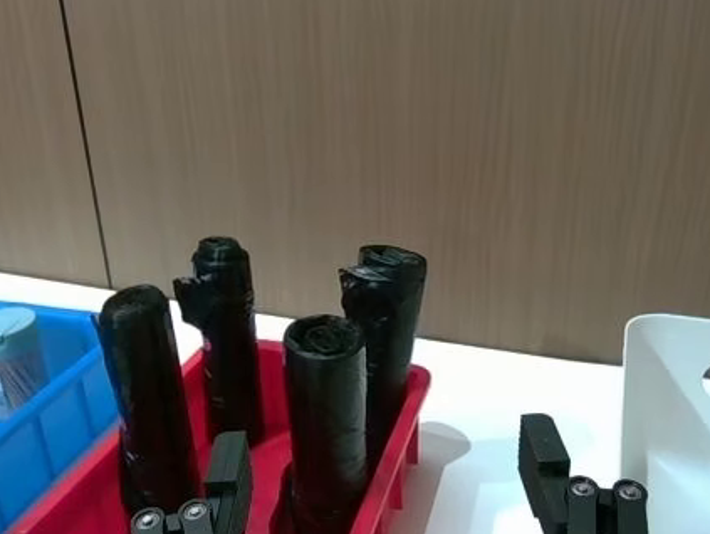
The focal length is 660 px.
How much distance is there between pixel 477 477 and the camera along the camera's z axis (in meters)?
0.481

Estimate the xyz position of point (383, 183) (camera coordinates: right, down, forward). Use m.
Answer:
(0.027, -0.078, 0.612)

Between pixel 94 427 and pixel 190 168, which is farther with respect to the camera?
pixel 190 168

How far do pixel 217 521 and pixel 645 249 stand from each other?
1.649ft

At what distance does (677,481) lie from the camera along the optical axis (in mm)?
464

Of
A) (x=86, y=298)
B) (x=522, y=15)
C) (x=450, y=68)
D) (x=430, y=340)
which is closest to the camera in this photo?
(x=522, y=15)

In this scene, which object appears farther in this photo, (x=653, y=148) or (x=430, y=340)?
(x=430, y=340)

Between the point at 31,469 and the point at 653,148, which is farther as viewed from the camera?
the point at 653,148

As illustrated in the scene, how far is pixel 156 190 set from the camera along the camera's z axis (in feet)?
2.294

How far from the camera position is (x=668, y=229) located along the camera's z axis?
0.541 metres

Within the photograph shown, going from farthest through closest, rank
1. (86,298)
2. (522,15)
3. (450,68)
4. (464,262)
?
(86,298) → (464,262) → (450,68) → (522,15)

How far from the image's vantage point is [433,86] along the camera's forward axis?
1.837 ft

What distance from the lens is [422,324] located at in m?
0.661

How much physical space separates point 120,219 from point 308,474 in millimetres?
469

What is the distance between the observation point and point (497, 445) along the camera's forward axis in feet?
1.678

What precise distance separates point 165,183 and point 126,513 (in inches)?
14.62

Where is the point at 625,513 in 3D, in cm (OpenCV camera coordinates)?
(5.4, 4.9, 13.2)

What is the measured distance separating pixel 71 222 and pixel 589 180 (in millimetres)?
560

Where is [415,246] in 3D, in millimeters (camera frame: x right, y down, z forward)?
(57, -20, 627)

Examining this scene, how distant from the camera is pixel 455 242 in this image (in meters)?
0.612

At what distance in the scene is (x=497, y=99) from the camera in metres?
0.547

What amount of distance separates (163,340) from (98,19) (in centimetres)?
41.5

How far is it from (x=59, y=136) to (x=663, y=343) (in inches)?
24.51
